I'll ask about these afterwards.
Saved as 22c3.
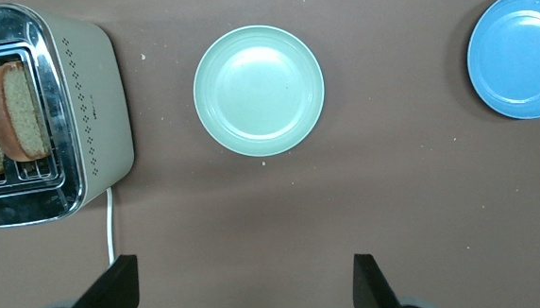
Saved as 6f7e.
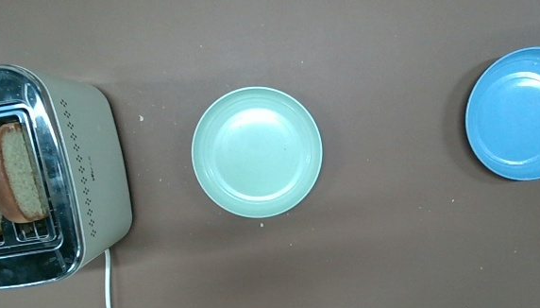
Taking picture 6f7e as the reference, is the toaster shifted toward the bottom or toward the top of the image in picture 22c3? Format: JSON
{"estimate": "toward the top"}
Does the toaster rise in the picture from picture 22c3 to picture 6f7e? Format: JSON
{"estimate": "no"}
